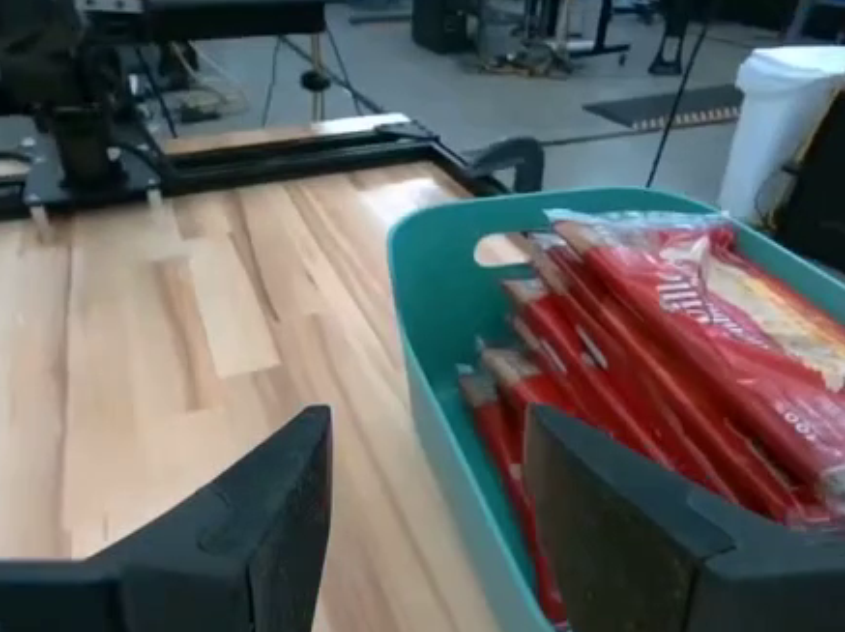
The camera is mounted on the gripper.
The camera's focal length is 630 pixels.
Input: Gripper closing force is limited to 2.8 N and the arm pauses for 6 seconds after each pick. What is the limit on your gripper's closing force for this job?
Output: 2.8 N
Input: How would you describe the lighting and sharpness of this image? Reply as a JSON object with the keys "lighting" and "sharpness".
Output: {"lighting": "indoor, with bright reflections on the table", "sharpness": "slightly soft"}
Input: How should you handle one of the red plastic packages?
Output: Grip it gently but securely so the thin plastic doesn't tear or slip.
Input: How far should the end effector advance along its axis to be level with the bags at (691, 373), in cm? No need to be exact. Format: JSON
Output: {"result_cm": 11}
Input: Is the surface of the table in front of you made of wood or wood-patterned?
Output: Yes, it is.
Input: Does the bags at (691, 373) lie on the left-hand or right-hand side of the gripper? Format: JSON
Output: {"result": "right"}
